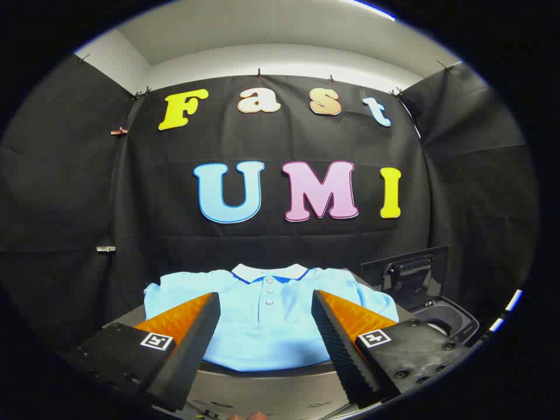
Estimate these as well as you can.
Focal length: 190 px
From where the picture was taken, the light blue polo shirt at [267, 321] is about 7.7 inches away.
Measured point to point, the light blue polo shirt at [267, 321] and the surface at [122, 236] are 35.5 inches apart.
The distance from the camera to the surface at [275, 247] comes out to 32.8 inches.
